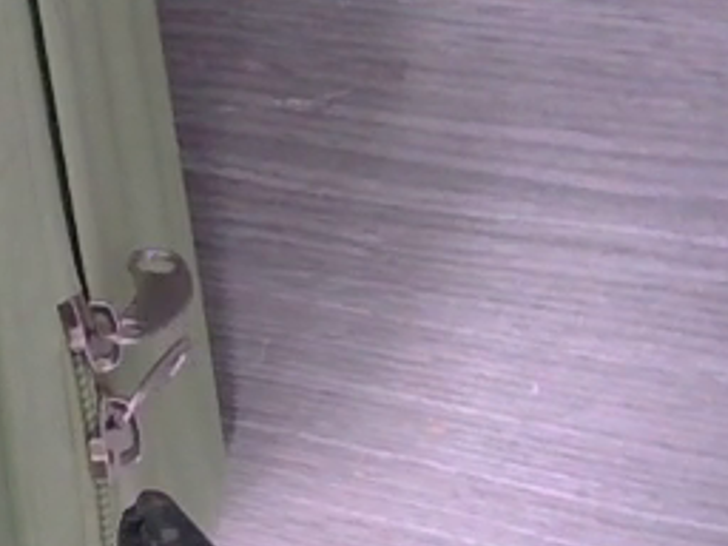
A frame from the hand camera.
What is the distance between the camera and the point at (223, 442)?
32.7 centimeters
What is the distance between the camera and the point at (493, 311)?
31.1 centimeters
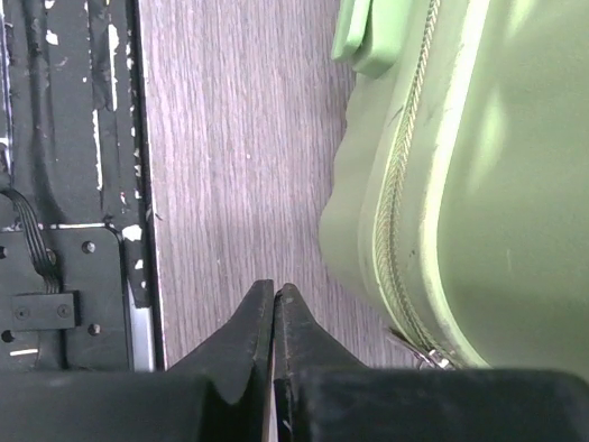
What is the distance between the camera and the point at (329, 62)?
25.3 centimeters
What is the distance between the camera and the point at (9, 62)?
22.9 centimeters
